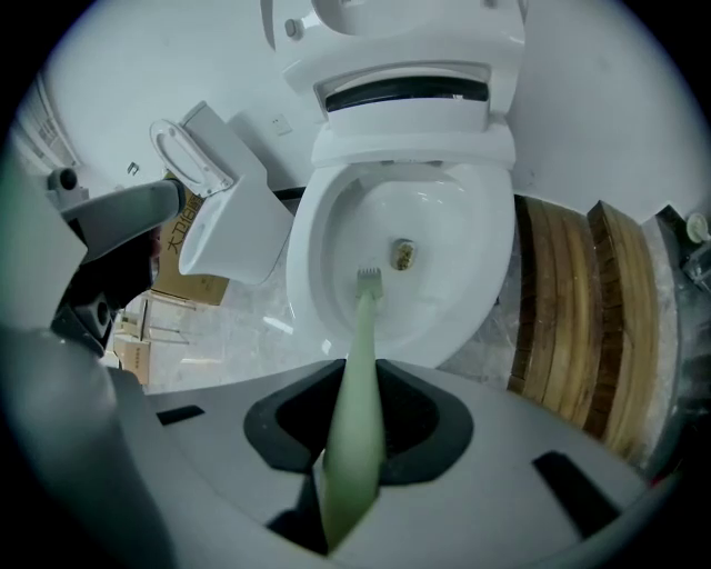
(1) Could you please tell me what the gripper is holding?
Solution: A pale green brush-like tool
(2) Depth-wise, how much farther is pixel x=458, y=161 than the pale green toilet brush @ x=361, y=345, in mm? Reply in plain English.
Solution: It's 134 mm farther away.
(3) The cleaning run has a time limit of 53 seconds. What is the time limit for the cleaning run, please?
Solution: 53 seconds
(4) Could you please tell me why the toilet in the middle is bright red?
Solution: The toilet in the middle is actually white, not red.
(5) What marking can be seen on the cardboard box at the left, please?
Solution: The cardboard box has dark Chinese characters printed on it.
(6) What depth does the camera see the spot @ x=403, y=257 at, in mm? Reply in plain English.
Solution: It's roughly 496 mm from the lens.
